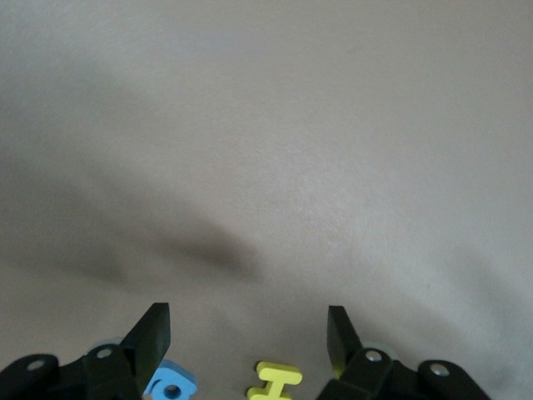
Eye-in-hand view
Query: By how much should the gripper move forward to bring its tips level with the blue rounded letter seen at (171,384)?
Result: Approximately 3.0 cm
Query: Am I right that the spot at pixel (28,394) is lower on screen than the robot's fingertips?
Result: Yes
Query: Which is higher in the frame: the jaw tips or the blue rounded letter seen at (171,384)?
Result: The jaw tips
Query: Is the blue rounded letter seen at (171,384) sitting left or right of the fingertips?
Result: Left
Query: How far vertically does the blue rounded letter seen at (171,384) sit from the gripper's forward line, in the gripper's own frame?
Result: 5.3 cm down
